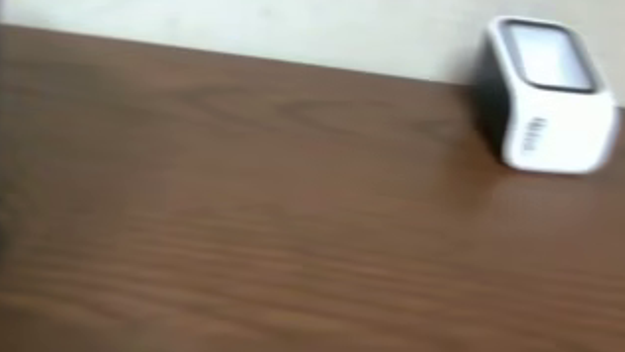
The distance between the camera and the point at 580,46 comes out to 21.3 inches.
In camera coordinates, the point at 16,103 has a depth of 18.4 inches.
As the crow flies, the point at 515,339 to the point at 465,48 is 13.6 inches.
Of the two, the point at 242,137 and the point at 465,48, the one nearest the camera is the point at 242,137.
The depth of the point at 515,339 is 13.9 inches.
The distance from the camera to the point at 380,309 is 13.9 inches.
The real-world distance between the point at 210,149 and the point at 242,137 is approximately 1.2 inches.
The distance between the camera and the point at 210,149 comes out to 18.1 inches.
